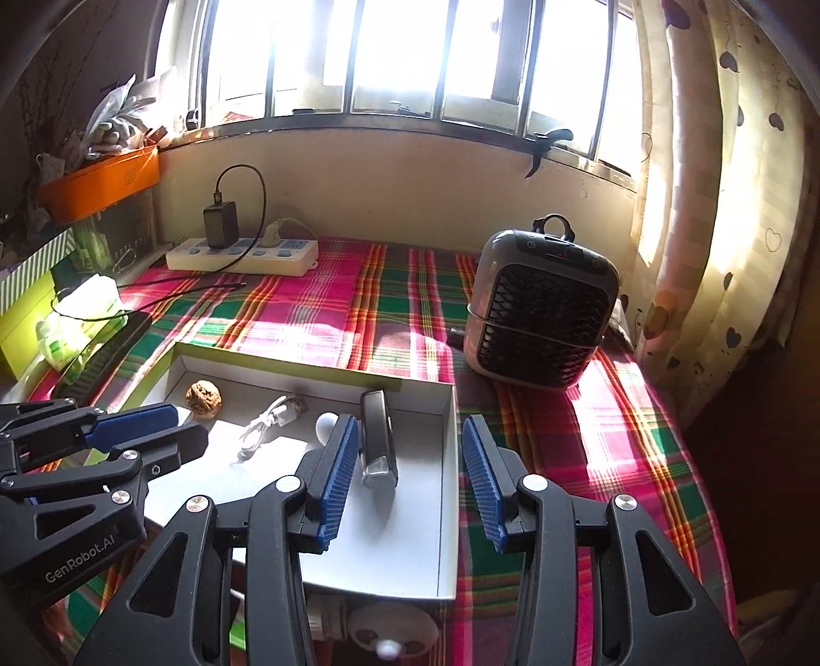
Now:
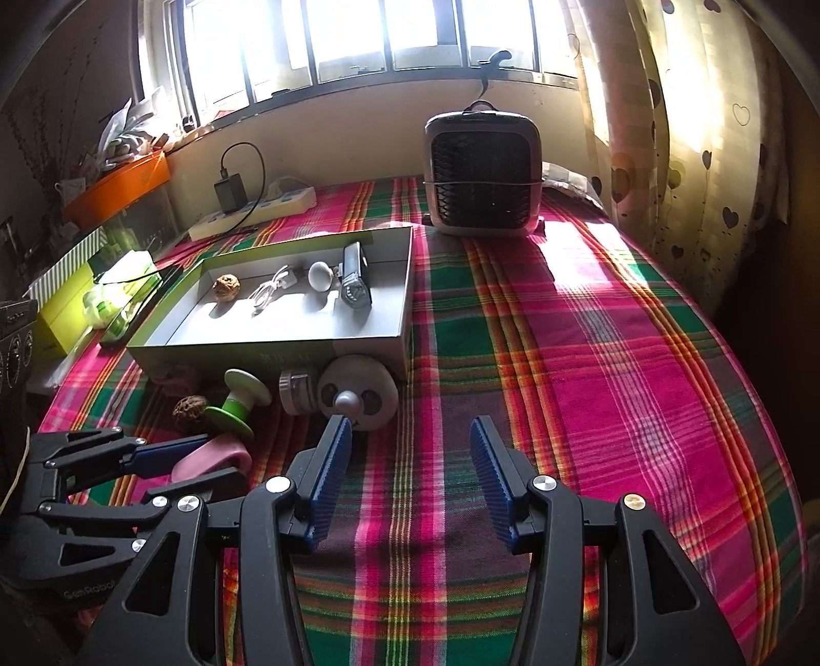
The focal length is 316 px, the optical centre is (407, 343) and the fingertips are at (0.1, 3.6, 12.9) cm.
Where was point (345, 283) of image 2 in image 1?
[372, 471]
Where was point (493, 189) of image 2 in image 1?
[550, 344]
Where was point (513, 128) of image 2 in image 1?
[597, 281]
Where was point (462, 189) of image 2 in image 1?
[515, 335]
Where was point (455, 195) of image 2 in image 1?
[505, 341]
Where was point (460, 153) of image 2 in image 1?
[527, 295]
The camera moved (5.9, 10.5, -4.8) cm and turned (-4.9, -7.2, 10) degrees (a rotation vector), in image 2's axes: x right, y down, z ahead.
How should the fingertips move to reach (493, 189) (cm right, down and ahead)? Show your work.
In image 1: (550, 344)
Lens distortion: significant, but it mostly cancels in the depth
Corrected for the turn = (550, 344) rotated by (4.9, 7.2, -10) degrees = (597, 286)
Shift in x = 597 - 493 = 104 px
Pixels from centre = 597 - 407 = 190 px
Depth = (focal length * move right - pixels from centre * move ahead) / shift = (316 * 5.9 - 190 * (-4.8)) / 104 = (1864.4 - (-912)) / 104 = 2776.4 / 104 = 26.7 cm
Right of the camera ~ 8.2 cm
Down from the camera ~ -14.7 cm
Offset = (right, down, depth) - fingertips = (8.2, -14.7, 26.7) - (0.1, 3.6, 12.9) = (8.1, -18.3, 13.8) cm
Would closing now pinch that exact spot? no
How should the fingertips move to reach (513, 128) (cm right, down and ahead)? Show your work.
In image 1: (597, 281)
Lens distortion: significant, but it mostly cancels in the depth
Corrected for the turn = (597, 281) rotated by (4.9, 7.2, -10) degrees = (643, 206)
Shift in x = 643 - 513 = 130 px
Pixels from centre = 643 - 407 = 236 px
Depth = (focal length * move right - pixels from centre * move ahead) / shift = (316 * 5.9 - 236 * (-4.8)) / 130 = (1864.4 - (-1132.8)) / 130 = 2997.2 / 130 = 23.1 cm
Right of the camera ~ 9.7 cm
Down from the camera ~ -19.9 cm
Offset = (right, down, depth) - fingertips = (9.7, -19.9, 23.1) - (0.1, 3.6, 12.9) = (9.6, -23.5, 10.2) cm
Would closing now pinch that exact spot? no
